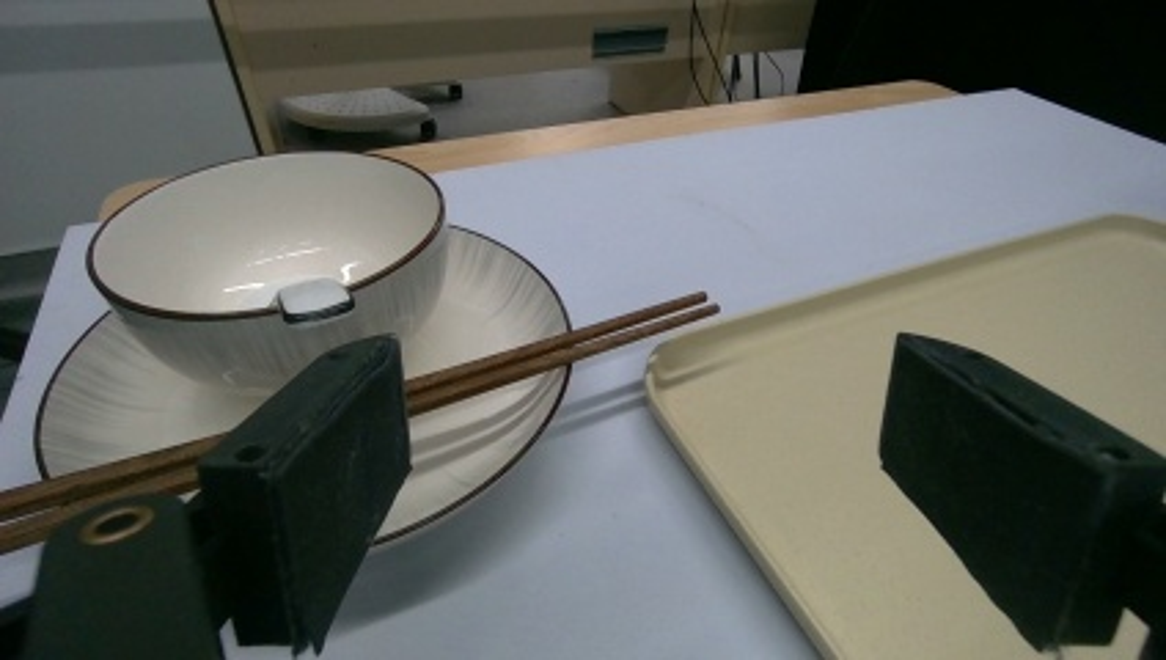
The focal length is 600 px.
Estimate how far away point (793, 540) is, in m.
0.204
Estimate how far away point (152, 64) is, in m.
1.062
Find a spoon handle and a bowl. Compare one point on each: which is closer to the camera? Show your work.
Spoon handle: at (314, 301), depth ≈ 15.2 cm
Bowl: at (259, 248), depth ≈ 24.9 cm
Depths: 15.2 < 24.9
Answer: spoon handle
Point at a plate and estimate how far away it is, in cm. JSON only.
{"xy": [482, 314], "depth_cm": 27.4}
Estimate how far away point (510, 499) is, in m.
0.213
